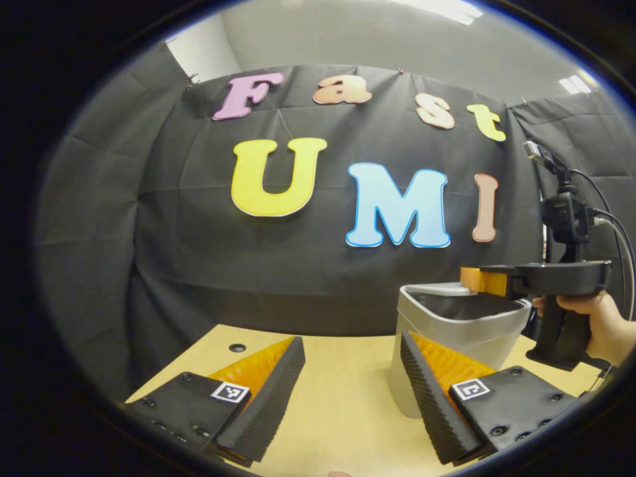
Relative to the camera, the black cloth wall at pixel (191, 232) sits at a depth of 71.1 centimetres.
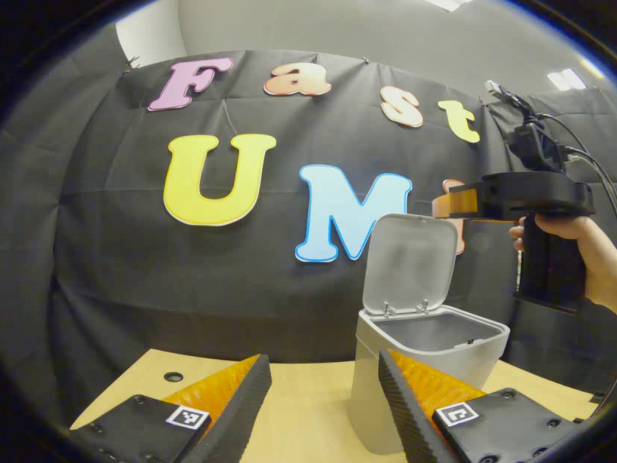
Relative to the camera, the open desktop garbage bin at pixel (377, 394) sits at a depth of 27.1 centimetres.
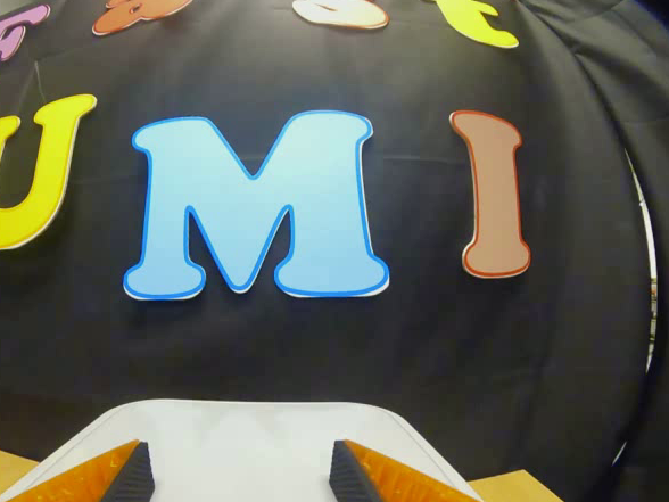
Relative to the camera, the point at (447, 365) sits at a depth of 50.6 centimetres.
